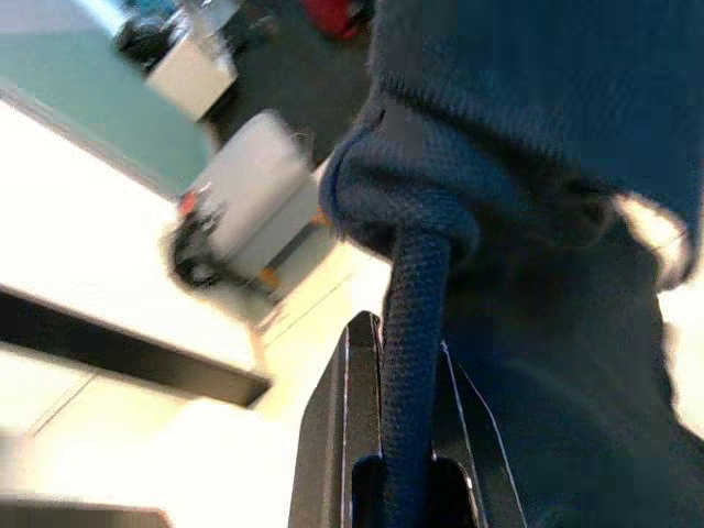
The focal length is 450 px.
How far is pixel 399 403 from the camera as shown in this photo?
2.61 inches

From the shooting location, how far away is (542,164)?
0.071 metres

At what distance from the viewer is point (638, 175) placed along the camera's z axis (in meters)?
0.072

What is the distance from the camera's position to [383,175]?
0.073 m

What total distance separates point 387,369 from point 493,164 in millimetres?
36

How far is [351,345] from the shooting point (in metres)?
0.080

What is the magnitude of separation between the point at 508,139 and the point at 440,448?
48mm

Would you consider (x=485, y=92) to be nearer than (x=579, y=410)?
Yes

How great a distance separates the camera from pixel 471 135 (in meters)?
0.070

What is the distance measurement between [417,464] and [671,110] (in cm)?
6.7

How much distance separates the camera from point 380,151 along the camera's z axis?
7.3cm

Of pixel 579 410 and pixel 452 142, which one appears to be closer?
pixel 452 142

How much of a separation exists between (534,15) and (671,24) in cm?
2.0

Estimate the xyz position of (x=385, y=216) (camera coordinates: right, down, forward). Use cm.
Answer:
(0.5, -0.8, 7.2)

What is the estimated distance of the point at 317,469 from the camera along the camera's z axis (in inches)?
2.54

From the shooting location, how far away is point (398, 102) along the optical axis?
7.4 cm

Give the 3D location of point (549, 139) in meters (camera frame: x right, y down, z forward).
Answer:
(0.030, -0.019, 0.068)

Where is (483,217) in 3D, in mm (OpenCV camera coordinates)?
(22, -8, 77)

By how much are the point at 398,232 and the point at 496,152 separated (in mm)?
20
